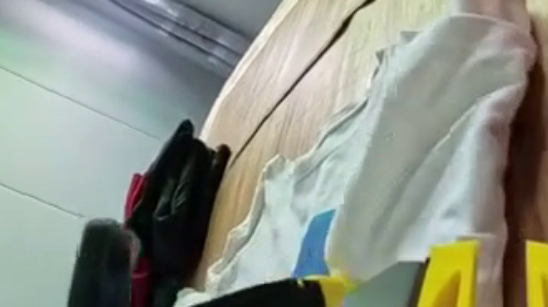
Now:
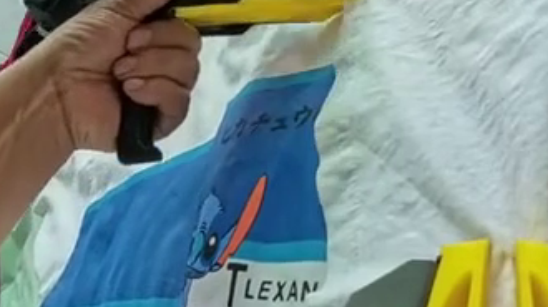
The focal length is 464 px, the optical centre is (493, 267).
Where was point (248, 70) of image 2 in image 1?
[310, 211]
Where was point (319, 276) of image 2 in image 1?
out of view
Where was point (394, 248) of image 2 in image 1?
out of view
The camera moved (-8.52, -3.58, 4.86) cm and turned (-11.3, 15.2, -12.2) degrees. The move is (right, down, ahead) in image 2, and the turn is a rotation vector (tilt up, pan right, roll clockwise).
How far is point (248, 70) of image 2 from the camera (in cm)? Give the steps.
Same point in image 1: (310, 211)
Lens distortion: too large to triangulate
Depth ≈ 37.6 cm
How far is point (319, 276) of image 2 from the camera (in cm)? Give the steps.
Same point in image 1: out of view, so can't triangulate
Depth ≈ 26.4 cm
